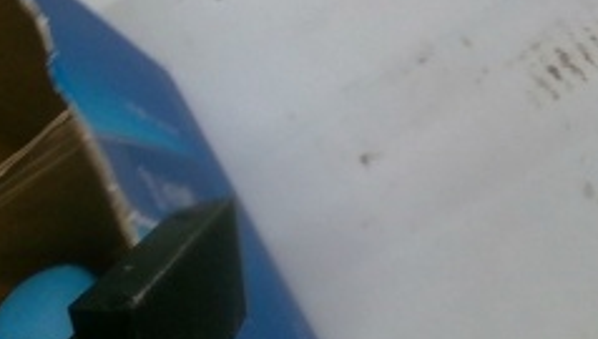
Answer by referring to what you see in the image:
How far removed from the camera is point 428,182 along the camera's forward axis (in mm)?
344

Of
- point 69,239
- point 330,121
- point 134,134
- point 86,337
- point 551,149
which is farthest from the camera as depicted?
point 330,121

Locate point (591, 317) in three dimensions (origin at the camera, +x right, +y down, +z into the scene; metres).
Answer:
(0.179, 0.091, 0.305)

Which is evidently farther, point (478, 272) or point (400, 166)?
point (400, 166)

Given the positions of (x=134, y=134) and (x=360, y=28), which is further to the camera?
(x=360, y=28)

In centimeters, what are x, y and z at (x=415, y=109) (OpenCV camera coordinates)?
(7.7, -3.9, 35.5)

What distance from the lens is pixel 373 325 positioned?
33.7 cm

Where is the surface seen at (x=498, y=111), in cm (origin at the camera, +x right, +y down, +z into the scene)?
(12.9, -3.8, 34.1)

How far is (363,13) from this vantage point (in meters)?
0.375

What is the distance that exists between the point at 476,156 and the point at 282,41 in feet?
0.501

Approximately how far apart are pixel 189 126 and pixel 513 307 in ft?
0.768

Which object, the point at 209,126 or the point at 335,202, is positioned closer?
the point at 335,202

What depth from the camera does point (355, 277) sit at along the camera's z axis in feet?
1.130

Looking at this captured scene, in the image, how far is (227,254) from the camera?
0.323 ft

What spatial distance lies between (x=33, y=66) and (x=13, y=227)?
0.383ft

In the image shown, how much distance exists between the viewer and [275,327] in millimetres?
287

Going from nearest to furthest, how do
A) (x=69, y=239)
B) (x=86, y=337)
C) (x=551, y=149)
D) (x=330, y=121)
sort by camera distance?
(x=86, y=337), (x=69, y=239), (x=551, y=149), (x=330, y=121)

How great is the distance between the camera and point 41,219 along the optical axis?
273mm

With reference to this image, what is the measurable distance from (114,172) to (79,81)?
47mm

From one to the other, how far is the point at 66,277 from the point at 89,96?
7.3 cm

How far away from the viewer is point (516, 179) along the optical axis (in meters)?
0.331

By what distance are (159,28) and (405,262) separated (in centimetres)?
23.6

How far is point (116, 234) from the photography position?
340 mm
